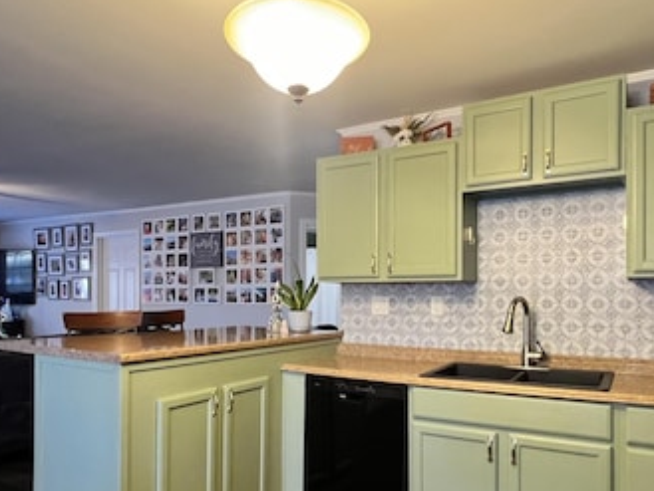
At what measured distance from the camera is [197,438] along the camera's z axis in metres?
2.19

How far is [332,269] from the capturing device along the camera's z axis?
9.72 ft

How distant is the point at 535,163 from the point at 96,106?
97.5 inches

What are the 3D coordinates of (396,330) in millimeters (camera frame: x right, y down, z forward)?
(433, 533, 3052)

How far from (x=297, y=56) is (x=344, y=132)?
2153 millimetres

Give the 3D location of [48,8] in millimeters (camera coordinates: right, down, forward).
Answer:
(-1049, -880, 2142)

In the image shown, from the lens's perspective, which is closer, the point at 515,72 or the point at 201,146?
the point at 515,72

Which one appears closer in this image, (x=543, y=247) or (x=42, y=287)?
(x=543, y=247)

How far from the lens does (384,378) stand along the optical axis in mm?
2363

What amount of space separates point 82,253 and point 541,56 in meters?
6.73

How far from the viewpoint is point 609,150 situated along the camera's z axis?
7.45 ft

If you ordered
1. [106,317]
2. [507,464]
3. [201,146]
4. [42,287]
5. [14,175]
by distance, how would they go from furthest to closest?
[42,287], [14,175], [201,146], [106,317], [507,464]

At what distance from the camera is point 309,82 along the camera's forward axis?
1.48 metres

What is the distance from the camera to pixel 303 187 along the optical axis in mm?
5598

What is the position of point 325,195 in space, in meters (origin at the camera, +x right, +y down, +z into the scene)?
(0.00, -0.27, 3.05)

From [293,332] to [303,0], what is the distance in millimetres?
2009

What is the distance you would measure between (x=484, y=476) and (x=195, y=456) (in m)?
1.26

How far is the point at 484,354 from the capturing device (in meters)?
2.73

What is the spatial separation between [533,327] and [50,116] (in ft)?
10.3

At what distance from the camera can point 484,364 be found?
8.75ft

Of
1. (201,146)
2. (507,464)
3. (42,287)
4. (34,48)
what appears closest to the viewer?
(507,464)

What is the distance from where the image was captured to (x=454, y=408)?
2.20 metres

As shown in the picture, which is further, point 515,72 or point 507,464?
point 515,72
